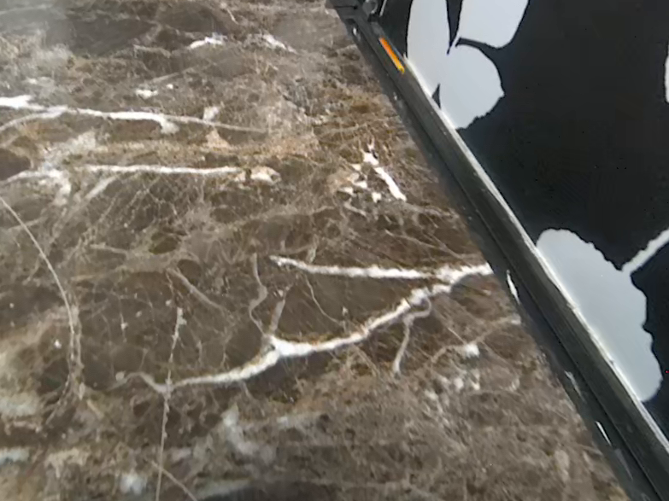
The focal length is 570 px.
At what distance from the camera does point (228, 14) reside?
41.5 centimetres

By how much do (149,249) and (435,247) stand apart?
152 millimetres

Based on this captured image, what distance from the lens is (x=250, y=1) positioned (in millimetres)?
433

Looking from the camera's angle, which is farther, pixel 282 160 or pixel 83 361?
pixel 282 160

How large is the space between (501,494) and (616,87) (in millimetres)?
222

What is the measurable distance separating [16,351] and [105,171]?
105mm

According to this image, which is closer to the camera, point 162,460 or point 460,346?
point 162,460

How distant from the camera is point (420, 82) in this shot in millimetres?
512

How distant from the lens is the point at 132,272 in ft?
0.858

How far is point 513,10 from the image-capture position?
0.407 metres

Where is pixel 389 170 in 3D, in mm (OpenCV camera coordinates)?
(31, -46, 352)

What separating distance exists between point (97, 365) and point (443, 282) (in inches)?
6.86

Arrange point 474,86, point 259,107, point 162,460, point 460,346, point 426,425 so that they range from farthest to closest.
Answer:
point 474,86 > point 259,107 > point 460,346 > point 426,425 > point 162,460

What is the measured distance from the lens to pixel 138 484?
0.210 meters

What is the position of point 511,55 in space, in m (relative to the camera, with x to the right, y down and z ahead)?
(0.120, -0.128, 0.415)

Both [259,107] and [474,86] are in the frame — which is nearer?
[259,107]

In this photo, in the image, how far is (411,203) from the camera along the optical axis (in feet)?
1.111

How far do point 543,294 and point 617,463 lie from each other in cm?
10.2

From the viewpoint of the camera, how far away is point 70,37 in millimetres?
354

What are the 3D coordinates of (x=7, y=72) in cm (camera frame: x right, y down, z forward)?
(-20.0, -10.1, 32.0)

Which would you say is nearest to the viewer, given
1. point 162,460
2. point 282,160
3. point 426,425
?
point 162,460

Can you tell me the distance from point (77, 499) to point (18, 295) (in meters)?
0.089

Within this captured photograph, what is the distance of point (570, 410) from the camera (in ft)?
0.923
